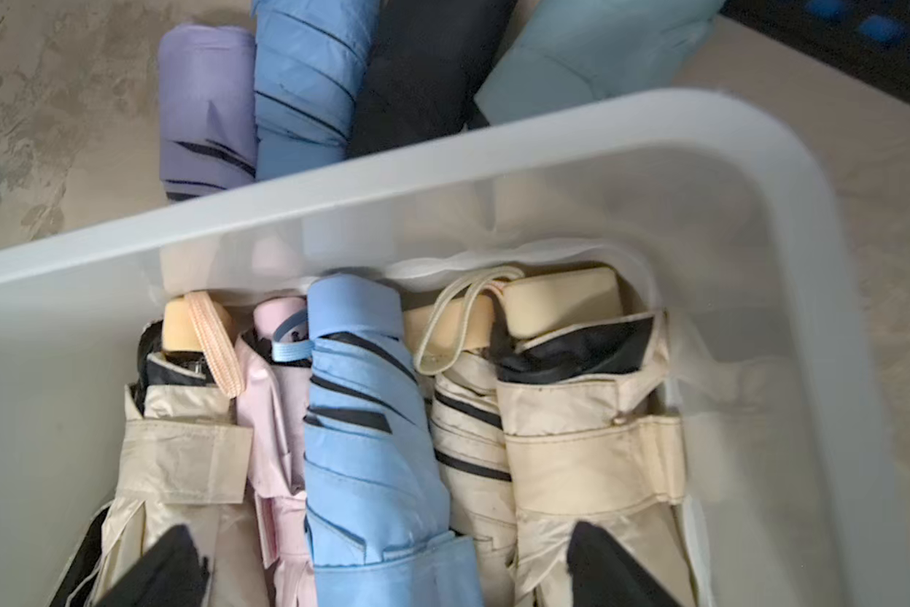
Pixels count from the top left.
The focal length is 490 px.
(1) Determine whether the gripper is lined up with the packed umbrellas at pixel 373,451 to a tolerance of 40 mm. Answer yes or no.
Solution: no
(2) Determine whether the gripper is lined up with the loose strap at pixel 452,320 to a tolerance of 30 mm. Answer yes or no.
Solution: no
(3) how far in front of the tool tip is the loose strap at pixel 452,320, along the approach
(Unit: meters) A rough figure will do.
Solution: Close to 0.14 m.
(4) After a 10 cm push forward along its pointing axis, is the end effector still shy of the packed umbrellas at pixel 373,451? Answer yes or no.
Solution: no
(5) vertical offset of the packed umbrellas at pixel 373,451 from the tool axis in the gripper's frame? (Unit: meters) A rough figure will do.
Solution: Shift 0.05 m down.
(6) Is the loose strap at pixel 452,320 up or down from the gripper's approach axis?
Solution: It's down.
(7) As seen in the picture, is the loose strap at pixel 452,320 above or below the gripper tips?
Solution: The loose strap at pixel 452,320 appears above the gripper tips in the picture.
